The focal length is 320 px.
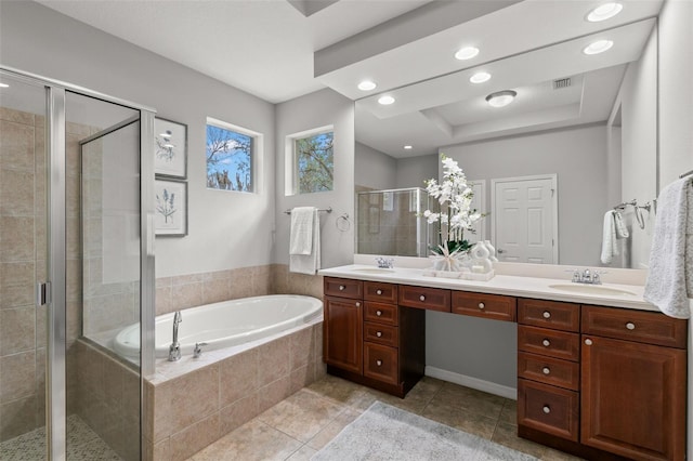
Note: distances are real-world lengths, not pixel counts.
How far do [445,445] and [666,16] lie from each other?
249 centimetres

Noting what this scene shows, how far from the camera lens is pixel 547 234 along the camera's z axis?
2.16 meters

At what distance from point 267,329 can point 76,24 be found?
245 centimetres

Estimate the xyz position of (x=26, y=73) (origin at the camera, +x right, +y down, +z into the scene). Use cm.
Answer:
(-136, -67, 137)

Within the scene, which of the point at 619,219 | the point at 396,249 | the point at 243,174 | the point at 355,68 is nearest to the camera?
the point at 619,219

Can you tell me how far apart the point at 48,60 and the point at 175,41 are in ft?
2.59

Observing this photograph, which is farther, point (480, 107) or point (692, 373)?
point (480, 107)

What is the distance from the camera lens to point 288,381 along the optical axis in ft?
7.66

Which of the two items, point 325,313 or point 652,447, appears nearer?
point 652,447

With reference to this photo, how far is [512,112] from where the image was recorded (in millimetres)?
2285

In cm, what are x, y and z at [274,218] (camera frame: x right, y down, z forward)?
(-81, -14, 363)

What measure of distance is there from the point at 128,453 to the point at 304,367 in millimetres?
1148

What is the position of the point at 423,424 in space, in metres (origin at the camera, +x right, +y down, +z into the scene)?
(0.48, 1.22, 2.01)

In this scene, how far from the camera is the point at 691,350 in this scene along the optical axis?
4.44 feet

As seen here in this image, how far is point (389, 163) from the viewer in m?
2.81

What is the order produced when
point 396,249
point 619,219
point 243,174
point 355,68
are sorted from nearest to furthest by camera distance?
1. point 619,219
2. point 355,68
3. point 396,249
4. point 243,174

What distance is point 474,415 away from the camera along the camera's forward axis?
2.12 meters

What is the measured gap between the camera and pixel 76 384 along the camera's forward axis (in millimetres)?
1546

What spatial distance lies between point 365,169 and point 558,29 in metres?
1.64

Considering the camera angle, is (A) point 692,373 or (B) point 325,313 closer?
(A) point 692,373

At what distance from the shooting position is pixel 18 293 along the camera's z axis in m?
1.57

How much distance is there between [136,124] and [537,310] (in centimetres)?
239

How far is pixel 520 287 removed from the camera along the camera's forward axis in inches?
72.9
